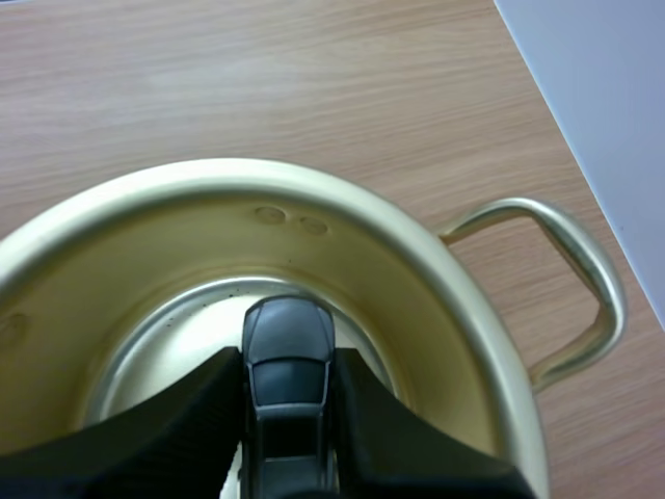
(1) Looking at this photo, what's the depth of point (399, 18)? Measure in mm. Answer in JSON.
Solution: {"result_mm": 235}
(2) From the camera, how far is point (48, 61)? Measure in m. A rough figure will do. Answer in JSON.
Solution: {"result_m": 0.20}
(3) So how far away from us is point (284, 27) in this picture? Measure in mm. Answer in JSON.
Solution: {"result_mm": 223}
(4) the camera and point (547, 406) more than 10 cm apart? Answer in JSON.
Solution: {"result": true}
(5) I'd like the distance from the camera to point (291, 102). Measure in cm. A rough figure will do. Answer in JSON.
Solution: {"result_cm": 21}
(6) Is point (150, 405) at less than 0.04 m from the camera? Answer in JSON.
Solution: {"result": false}
